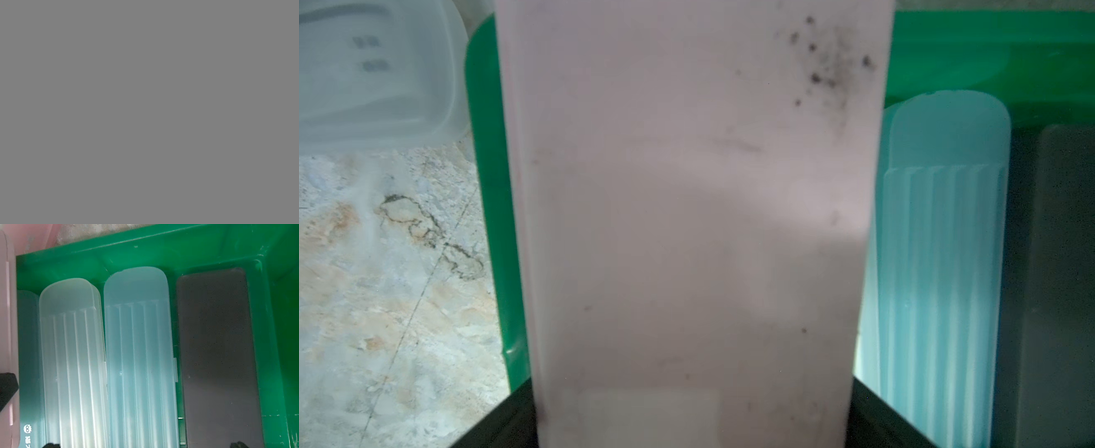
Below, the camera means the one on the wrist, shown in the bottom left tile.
Q1. Estimate the distance from the camera to the spot at (227, 270). (in inches) A rough figure will do. Leave out the unit.
A1. 8

Q2. how far away is the spot at (46, 224) from the camera in this shot
(in inches) A rough figure will do. Leave out the unit.
A2. 10

Q3. What's the range from the camera to the spot at (174, 413)? (in inches) A rough figure will do. Leave out the unit.
A3. 7

Q4. Need depth of the spot at (247, 366) from the camera. (in inches) A rough figure will do. Leave out the unit.
A4. 7

